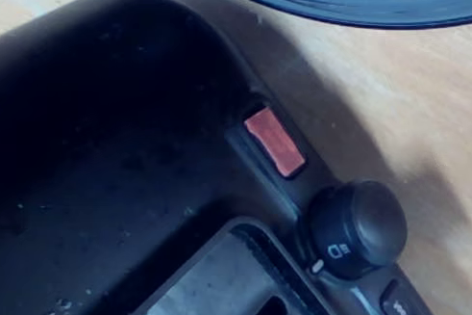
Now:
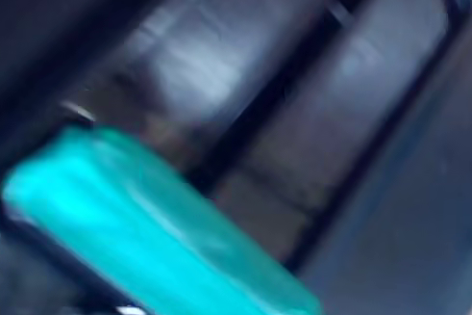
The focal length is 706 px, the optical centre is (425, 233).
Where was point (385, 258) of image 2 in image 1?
out of view
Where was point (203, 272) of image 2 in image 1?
out of view
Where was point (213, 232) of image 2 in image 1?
out of view
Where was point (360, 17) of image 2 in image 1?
out of view
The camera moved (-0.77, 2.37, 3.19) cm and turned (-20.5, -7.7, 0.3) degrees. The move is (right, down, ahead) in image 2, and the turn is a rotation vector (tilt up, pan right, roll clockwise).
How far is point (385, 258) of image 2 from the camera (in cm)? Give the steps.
Match in image 1: out of view, so can't triangulate
Estimated depth ≈ 21.5 cm
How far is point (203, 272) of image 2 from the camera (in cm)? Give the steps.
Match in image 1: out of view, so can't triangulate
Estimated depth ≈ 14.9 cm
